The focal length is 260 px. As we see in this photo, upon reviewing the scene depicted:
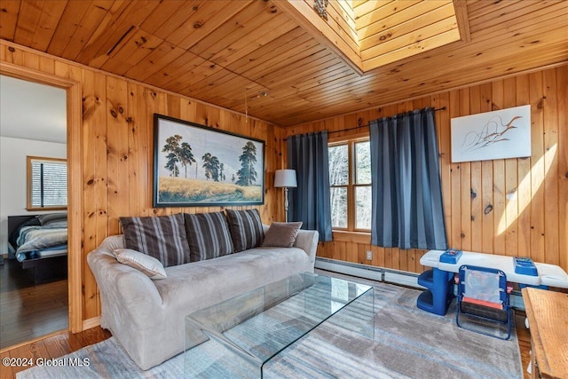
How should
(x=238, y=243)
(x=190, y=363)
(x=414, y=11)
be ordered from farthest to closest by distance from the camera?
(x=238, y=243) > (x=414, y=11) > (x=190, y=363)

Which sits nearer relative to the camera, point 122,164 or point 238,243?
point 122,164

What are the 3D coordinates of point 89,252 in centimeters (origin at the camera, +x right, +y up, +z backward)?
(-170, -55, -225)

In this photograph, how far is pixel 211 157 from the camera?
3238 millimetres

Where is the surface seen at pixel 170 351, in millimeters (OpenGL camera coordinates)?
(-776, -1114, -1773)

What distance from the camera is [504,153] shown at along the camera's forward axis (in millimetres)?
2570

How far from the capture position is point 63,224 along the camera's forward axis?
176 inches

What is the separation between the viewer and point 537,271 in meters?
2.05

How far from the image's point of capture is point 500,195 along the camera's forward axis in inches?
104

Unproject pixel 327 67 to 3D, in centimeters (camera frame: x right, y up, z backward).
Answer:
(41, 113, -239)

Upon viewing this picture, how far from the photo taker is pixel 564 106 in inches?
93.1

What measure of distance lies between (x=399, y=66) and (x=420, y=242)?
1934mm

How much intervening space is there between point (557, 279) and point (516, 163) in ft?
3.77

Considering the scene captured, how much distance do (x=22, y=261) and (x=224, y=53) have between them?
372 centimetres

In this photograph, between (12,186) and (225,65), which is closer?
(225,65)

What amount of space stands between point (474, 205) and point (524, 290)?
1885mm

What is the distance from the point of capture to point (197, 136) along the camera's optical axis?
10.1 ft

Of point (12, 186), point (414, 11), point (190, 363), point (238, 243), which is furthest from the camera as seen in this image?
point (12, 186)

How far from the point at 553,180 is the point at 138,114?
13.3 ft

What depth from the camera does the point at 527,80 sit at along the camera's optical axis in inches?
99.4

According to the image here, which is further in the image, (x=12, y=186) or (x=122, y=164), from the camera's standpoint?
(x=12, y=186)

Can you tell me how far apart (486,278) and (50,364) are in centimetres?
322

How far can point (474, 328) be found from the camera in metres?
2.16
